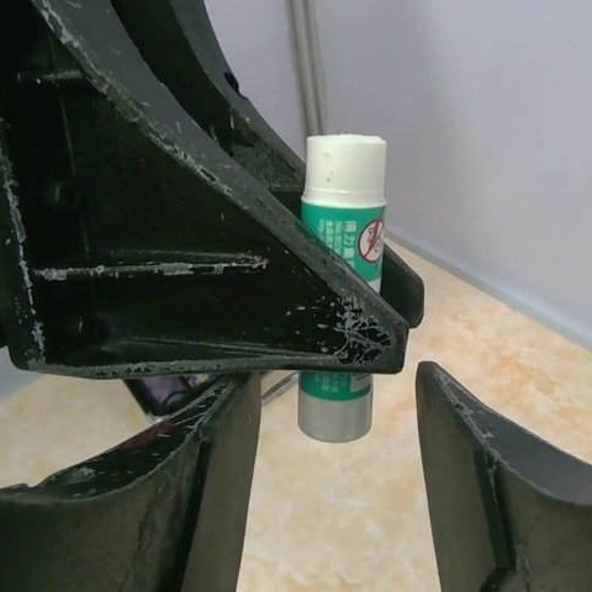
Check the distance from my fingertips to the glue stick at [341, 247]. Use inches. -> 1.8 inches
